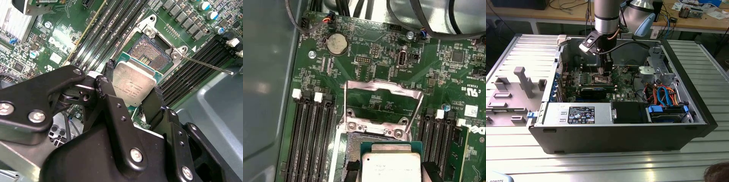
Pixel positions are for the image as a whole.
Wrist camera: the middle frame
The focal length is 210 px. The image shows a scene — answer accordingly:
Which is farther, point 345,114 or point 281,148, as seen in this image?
point 281,148

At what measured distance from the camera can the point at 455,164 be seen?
18.7 cm

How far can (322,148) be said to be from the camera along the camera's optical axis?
0.212m

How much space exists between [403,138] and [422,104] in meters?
0.039

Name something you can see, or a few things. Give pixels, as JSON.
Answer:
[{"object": "cpu cover", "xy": [386, 85]}]

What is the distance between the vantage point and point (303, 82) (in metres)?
0.215

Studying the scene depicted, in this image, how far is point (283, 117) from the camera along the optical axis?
0.213 metres

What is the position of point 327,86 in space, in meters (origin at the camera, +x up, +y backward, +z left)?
(0.005, -0.214, 0.036)

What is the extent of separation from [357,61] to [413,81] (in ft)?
0.195

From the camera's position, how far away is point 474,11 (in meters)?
0.220

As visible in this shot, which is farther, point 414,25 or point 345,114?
point 414,25

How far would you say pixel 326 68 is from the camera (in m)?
0.214

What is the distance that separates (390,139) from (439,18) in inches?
5.51

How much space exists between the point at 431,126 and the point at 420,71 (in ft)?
0.182

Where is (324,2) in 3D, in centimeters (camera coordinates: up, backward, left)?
(9.7, -23.0, 4.4)

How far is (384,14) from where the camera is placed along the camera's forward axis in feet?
0.736

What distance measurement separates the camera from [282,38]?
0.186 metres
